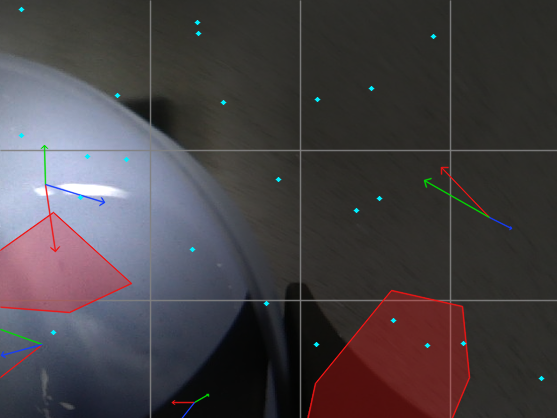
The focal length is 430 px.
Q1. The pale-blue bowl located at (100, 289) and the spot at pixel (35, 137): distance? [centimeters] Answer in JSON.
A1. {"value_cm": 6.0}

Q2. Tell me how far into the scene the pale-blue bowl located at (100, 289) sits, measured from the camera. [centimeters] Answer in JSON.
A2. {"value_cm": 16.6}

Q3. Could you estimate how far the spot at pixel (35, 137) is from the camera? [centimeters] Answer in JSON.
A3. {"value_cm": 14.6}

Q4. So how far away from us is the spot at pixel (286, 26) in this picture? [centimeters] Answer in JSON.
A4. {"value_cm": 33.0}

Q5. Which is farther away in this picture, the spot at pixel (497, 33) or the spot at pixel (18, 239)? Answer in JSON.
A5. {"value": "spot at pixel (497, 33)"}

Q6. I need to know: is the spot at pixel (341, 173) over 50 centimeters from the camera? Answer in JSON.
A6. {"value": false}

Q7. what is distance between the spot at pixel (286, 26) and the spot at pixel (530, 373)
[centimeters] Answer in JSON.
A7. {"value_cm": 28.9}

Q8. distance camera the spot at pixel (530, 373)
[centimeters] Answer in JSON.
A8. {"value_cm": 27.1}

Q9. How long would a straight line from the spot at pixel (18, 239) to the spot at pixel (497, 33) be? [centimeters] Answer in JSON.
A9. {"value_cm": 32.0}

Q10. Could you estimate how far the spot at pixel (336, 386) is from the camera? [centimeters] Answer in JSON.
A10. {"value_cm": 7.0}

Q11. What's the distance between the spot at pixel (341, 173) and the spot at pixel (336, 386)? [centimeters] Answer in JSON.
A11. {"value_cm": 24.5}

